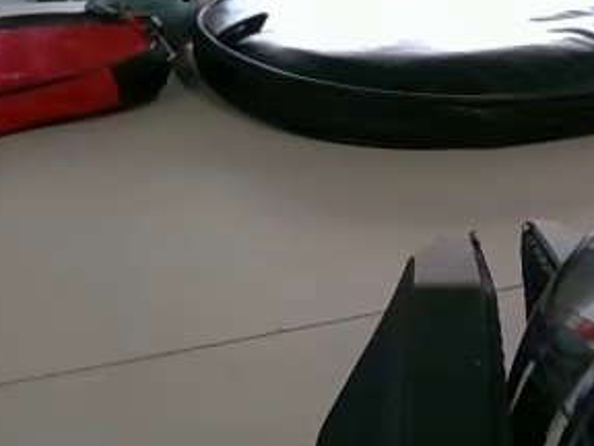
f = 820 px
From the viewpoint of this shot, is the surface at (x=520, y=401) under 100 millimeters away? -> yes
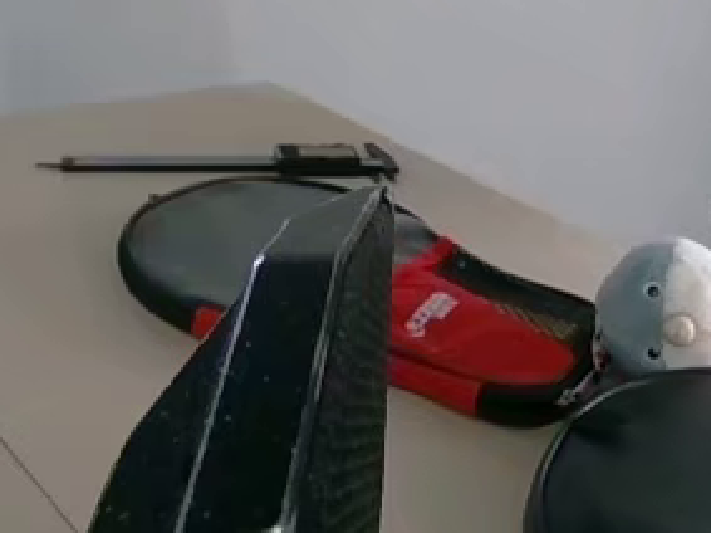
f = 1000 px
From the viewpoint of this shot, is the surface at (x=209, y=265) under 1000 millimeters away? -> yes
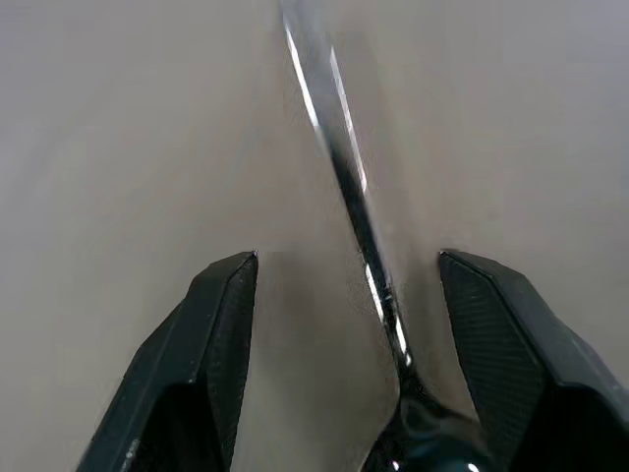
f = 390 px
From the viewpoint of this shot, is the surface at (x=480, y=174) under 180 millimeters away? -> yes
